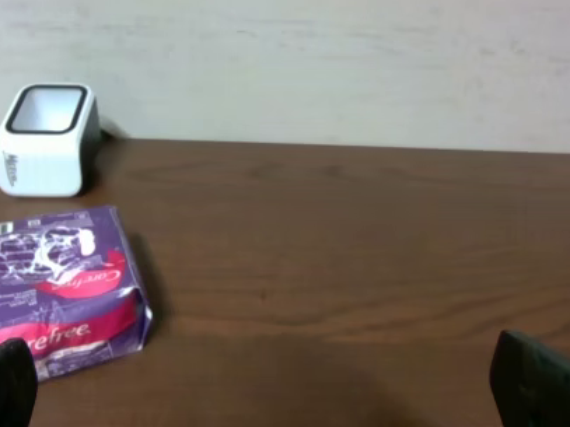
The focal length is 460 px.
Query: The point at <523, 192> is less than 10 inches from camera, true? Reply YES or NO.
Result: NO
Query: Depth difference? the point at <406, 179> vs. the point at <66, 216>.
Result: 8.5 inches
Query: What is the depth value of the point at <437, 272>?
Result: 15.6 inches
